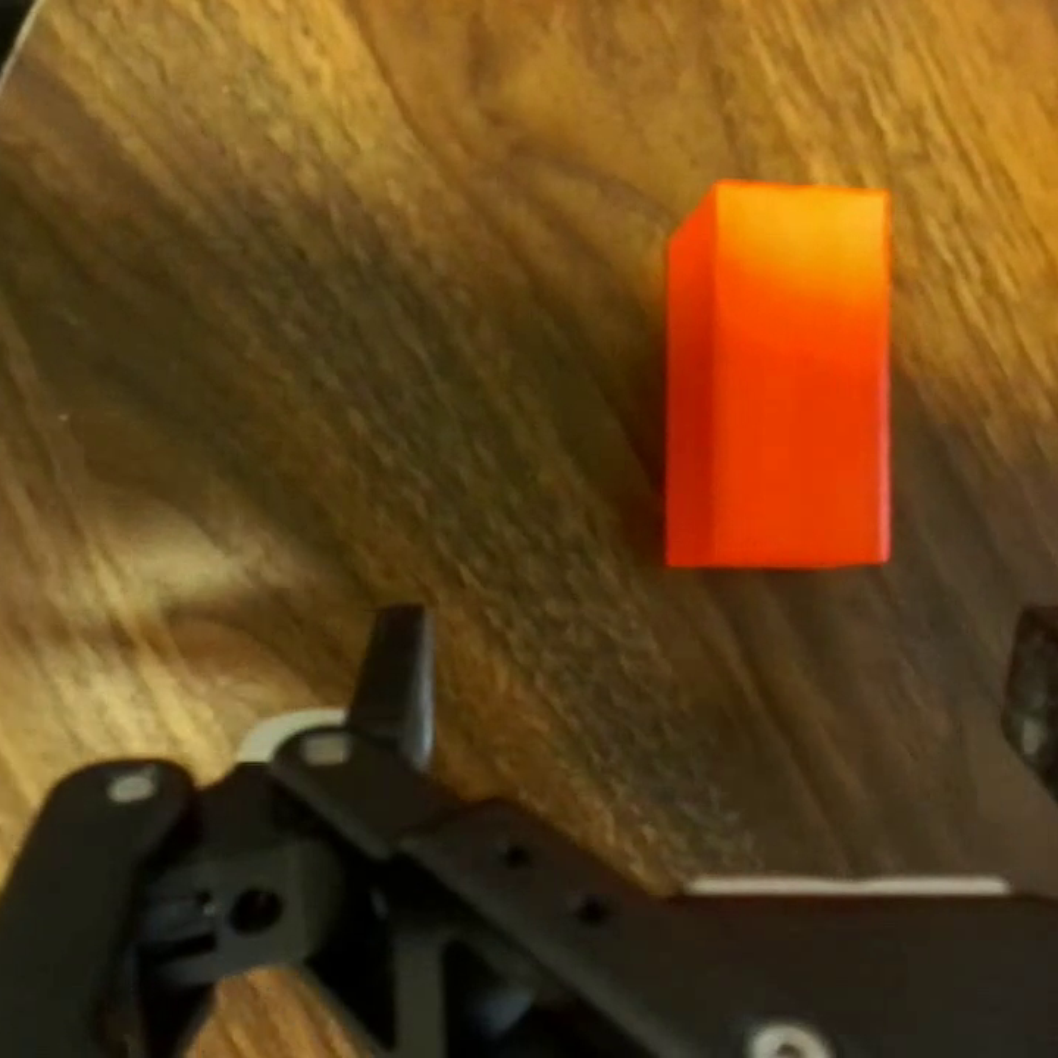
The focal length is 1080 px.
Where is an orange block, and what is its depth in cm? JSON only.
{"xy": [797, 382], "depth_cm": 16.7}
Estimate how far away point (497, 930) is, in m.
0.083
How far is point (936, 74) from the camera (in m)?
0.209
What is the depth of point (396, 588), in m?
0.188
